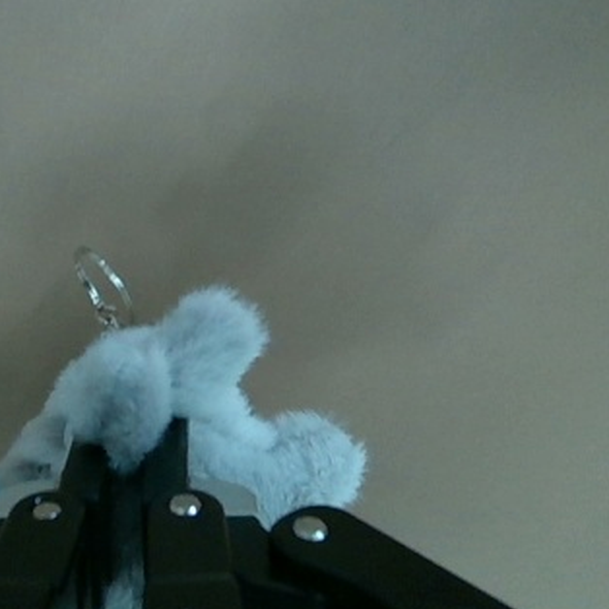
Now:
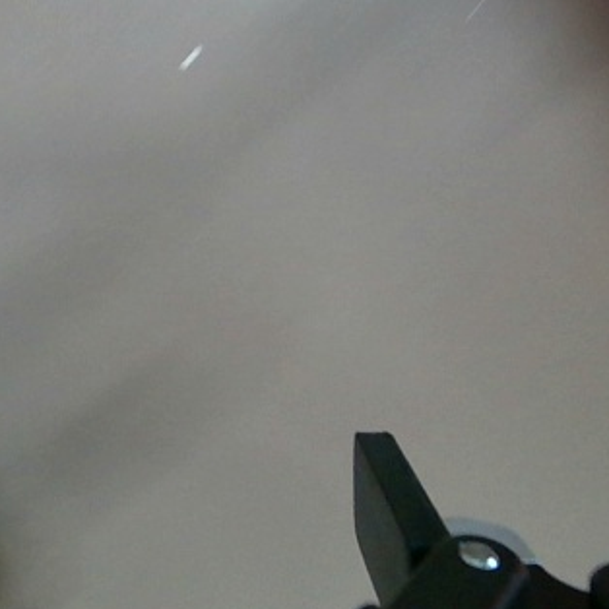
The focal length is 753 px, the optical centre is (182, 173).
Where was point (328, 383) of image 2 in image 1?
[422, 128]
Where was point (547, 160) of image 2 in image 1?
out of view
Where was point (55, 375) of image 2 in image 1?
[97, 164]
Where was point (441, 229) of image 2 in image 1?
out of view
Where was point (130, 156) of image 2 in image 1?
out of view
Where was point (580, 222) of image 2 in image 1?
out of view
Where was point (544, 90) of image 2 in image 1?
out of view
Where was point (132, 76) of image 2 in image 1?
out of view
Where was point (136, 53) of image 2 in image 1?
out of view
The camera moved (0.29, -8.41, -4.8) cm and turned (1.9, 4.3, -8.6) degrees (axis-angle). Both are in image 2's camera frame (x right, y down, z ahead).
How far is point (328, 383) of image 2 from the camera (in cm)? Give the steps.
Match in image 1: (422, 128)
Lens distortion: small
Without the rotation = (422, 128) rotated by (-1.9, -4.3, 8.6) degrees = (363, 185)
Disparity in y = 185 − 383 = -198 px
Pixels from centre = 185 − 173 = 12 px
Depth = (focal length × move down − pixels from centre × move ahead) ÷ disparity = (753 × (-8.41) − 12 × (-4.8)) ÷ (-198) = (-6332.73 − (-57.6)) ÷ (-198) = -6275.13 ÷ (-198) = 31.7 cm
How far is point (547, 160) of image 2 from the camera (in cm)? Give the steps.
Match in image 1: out of view, so can't triangulate
Depth by eye ≈ 30.0 cm
